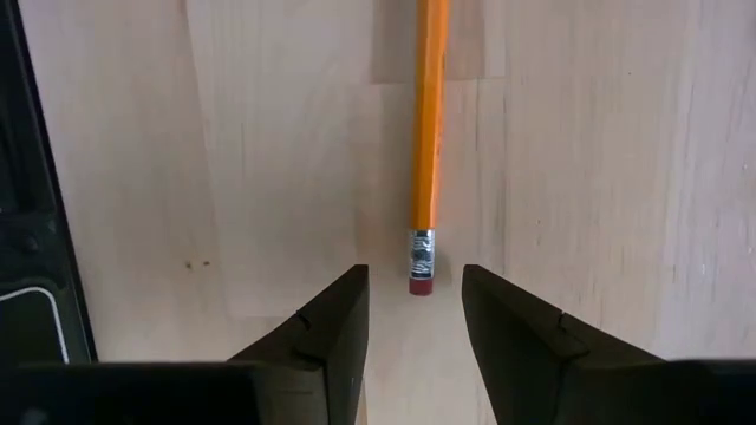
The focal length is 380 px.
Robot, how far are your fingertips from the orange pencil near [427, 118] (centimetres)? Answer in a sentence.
From the fingertips, the distance to the orange pencil near [427, 118] comes to 4.4 cm.
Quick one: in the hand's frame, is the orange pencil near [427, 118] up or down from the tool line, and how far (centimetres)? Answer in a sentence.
For the arm to point straight at the orange pencil near [427, 118], its up/down shift in the end effector's frame is 4.4 cm up.
